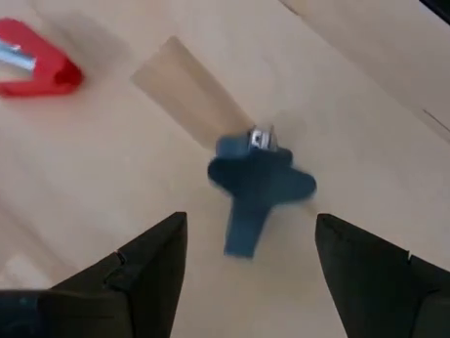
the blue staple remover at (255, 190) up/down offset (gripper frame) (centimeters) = up: 1.1
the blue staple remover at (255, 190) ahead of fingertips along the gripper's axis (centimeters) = 1.3
